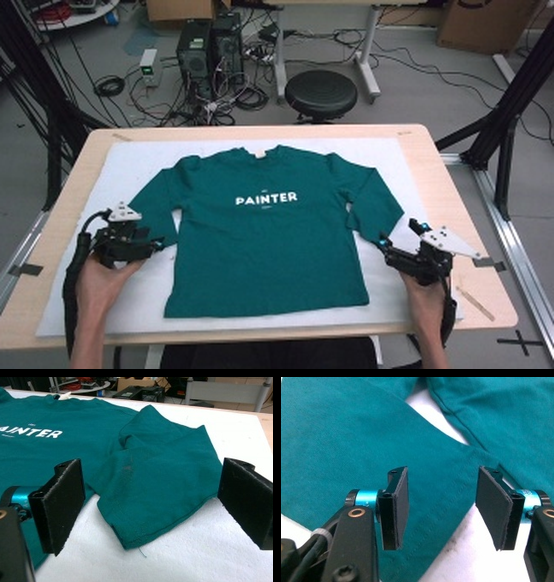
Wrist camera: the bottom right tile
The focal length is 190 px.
<question>Estimate how far from the lens the spot at pixel (440, 441) is. Measure in cm. Roughly is fine. Don't use digits.</question>
<answer>Fourteen centimetres.</answer>
<question>Estimate how far from the lens the sleeve cuff at (330, 462) is. Measure in cm. Roughly is fine. Don't use digits.</question>
<answer>Fourteen centimetres.</answer>
<question>Which sits in front relative to the camera, the spot at pixel (433, 559) or the spot at pixel (367, 530)?</question>
<answer>The spot at pixel (367, 530).</answer>
<question>Along the viewing direction, how far away is the spot at pixel (341, 402)? Measure in cm. Roughly is fine. Don't use digits.</question>
<answer>Fifteen centimetres.</answer>
<question>What is the true 3D distance from the sleeve cuff at (330, 462) to the spot at pixel (367, 530)? Measure in cm. Roughly is fine. Don't use digits.</question>
<answer>Nine centimetres.</answer>
<question>Give me the depth of the spot at pixel (463, 566). Measure in cm. Roughly is fine. Don't use digits.</question>
<answer>Eleven centimetres.</answer>
<question>Distance between the spot at pixel (341, 418) and the spot at pixel (433, 559) please
Measure in cm. Roughly is fine. Don't use digits.</question>
<answer>Twelve centimetres.</answer>
<question>Guess how far the spot at pixel (341, 418) is from the lens. Measure in cm. Roughly is fine. Don't use digits.</question>
<answer>Fifteen centimetres.</answer>
